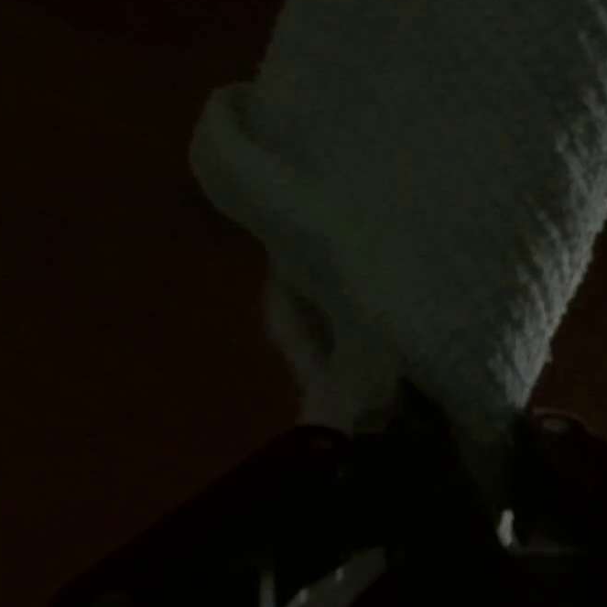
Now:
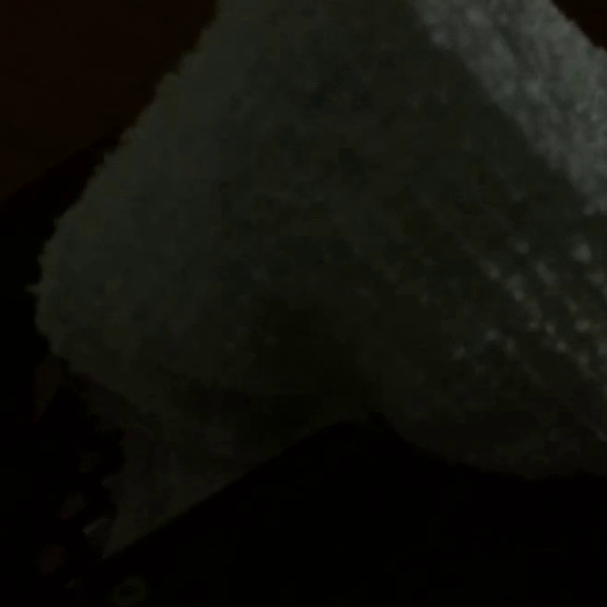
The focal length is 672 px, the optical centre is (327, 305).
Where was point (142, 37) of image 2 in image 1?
out of view
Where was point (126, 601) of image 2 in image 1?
on the gripper
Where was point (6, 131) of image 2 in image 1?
out of view
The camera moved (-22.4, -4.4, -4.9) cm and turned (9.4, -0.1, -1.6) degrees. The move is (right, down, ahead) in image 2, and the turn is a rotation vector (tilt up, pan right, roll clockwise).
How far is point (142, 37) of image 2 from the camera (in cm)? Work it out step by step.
In image 1: out of view, so can't triangulate
Depth ~ 21.5 cm
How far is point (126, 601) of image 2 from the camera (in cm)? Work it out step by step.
In image 1: it moves with the camera, so can't triangulate
Depth ~ 8.3 cm
